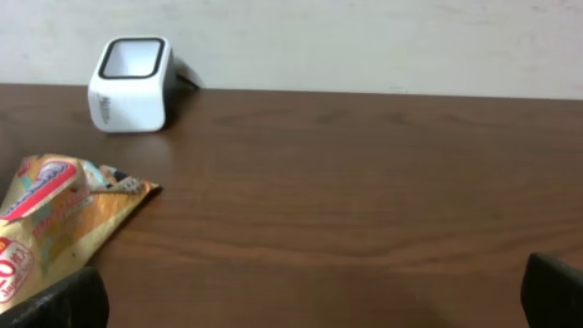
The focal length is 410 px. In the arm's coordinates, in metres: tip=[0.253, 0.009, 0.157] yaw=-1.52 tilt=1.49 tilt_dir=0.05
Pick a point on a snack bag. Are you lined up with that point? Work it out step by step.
Snack bag: at (70, 200)
Going straight down, the gripper lands: below the picture
Gap right in the picture ~ -0.179 m
Gap up in the picture ~ 0.182 m
Picture right, in the arm's axes = (cos(yaw), sin(yaw)) = (cos(-1.52), sin(-1.52)) = (0.051, -0.999)
Picture up, in the arm's axes = (-sin(yaw), cos(yaw)) = (0.999, 0.051)
Move = gap right * picture right + gap up * picture up = -0.179 * (0.051, -0.999) + 0.182 * (0.999, 0.051) = (0.173, 0.188) m
Target = tip + move = (0.253, 0.009) + (0.173, 0.188) = (0.426, 0.197) m
Length of the move = sqrt(0.173**2 + 0.188**2) = 0.255 m
Lined up (within 0.02 m)? 0.255 >= 0.02, so no
